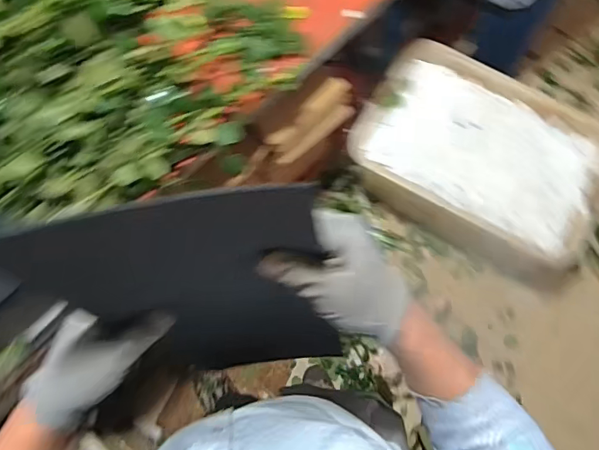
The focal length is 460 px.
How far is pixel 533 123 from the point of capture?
131.3 centimetres

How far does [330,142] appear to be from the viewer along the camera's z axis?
1.509 meters

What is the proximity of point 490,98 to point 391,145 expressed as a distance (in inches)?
13.25

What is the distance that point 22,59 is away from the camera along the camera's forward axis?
2.459 feet

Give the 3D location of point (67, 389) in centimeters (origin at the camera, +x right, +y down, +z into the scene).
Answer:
(-18.9, 13.1, 42.3)

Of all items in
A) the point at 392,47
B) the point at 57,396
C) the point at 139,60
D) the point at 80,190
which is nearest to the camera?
the point at 57,396

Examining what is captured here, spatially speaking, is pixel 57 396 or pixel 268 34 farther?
pixel 268 34

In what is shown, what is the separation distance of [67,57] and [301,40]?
0.391 meters

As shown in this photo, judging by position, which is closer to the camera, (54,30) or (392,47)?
(54,30)

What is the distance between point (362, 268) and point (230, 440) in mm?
196

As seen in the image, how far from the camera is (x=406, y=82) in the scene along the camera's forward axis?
134.7 centimetres

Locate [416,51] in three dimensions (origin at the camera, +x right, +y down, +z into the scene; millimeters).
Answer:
(362, -538, 1325)

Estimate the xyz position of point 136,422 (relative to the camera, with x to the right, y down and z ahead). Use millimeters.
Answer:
(-417, 500, 1333)

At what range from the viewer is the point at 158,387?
4.522 ft

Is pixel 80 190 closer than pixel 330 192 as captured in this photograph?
Yes

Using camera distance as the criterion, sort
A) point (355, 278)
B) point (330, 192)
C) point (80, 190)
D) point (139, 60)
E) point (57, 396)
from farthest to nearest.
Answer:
point (330, 192), point (139, 60), point (80, 190), point (57, 396), point (355, 278)

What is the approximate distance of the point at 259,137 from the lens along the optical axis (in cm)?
103.1

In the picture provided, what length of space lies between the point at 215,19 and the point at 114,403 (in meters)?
0.979

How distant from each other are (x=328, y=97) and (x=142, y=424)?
0.997m

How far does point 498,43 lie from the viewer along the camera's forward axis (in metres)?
1.325

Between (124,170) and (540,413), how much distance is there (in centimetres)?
144.6

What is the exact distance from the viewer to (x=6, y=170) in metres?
0.707

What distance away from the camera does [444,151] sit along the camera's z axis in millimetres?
1350
